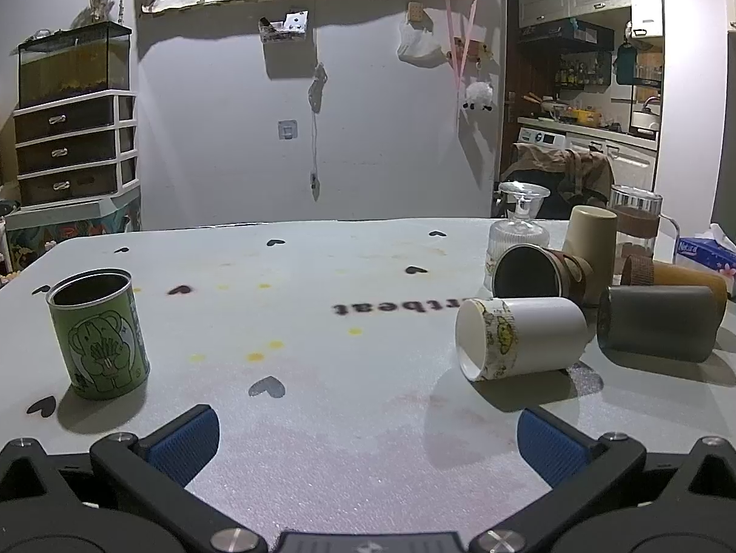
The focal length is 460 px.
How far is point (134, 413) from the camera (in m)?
0.30
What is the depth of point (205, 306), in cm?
46.3
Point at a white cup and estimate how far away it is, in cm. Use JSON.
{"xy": [505, 338], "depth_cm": 31.6}
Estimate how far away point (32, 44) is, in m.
0.83
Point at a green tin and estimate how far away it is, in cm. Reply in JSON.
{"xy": [91, 308], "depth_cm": 28.0}
